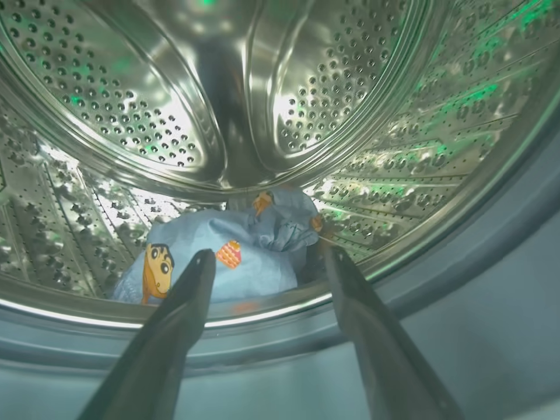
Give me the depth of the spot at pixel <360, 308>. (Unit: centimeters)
7.5 cm.
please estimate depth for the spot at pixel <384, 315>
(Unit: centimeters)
7.2 cm.
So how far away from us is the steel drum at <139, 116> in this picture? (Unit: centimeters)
37.7 cm.
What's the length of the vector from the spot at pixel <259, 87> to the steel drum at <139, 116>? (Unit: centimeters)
16.3 cm.
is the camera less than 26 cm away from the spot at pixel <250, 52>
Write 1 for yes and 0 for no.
0
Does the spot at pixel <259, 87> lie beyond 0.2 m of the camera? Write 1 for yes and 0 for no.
1
